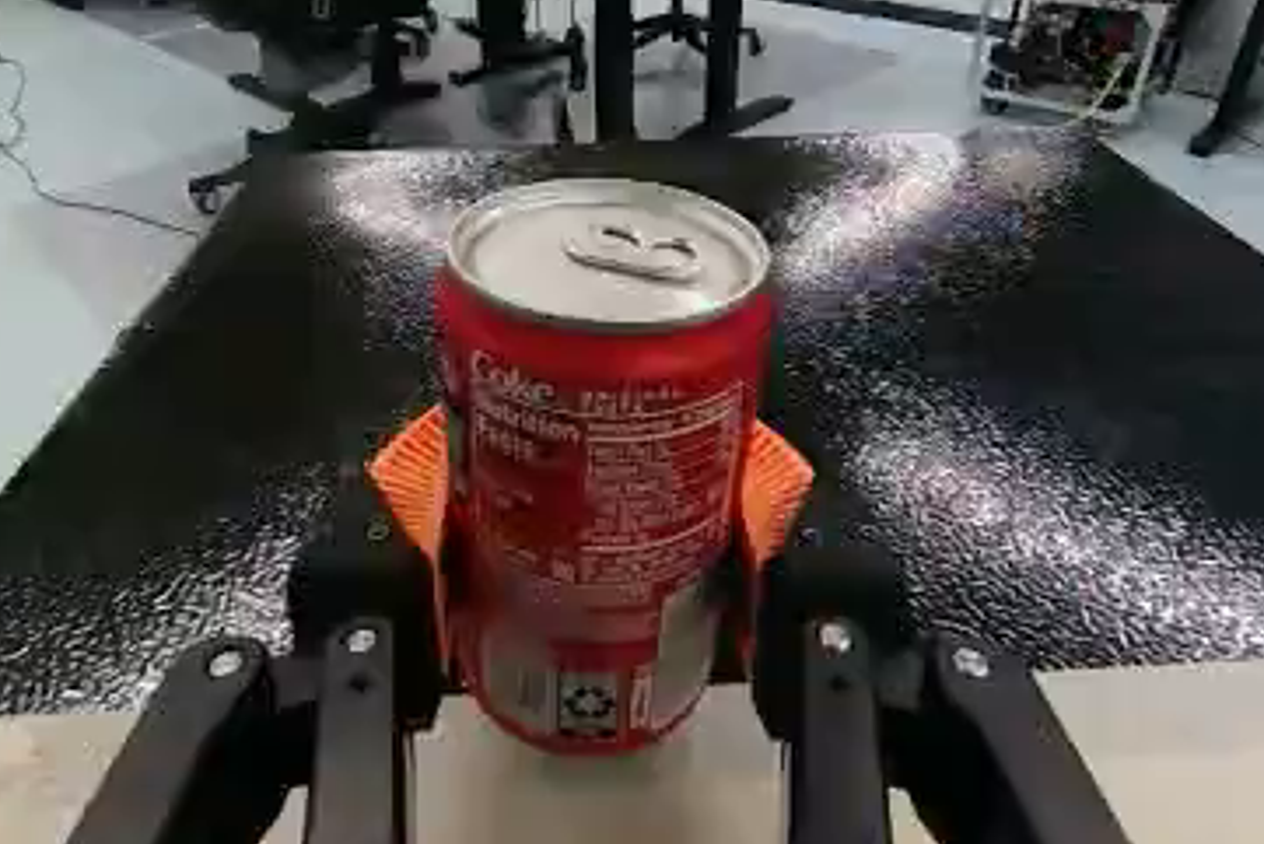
narrower than 0.84 in, the red can? Write 1 for yes and 0 for no.
0
Tell me how long the red can is, end to end. In inches, please. Digits only.
4.3
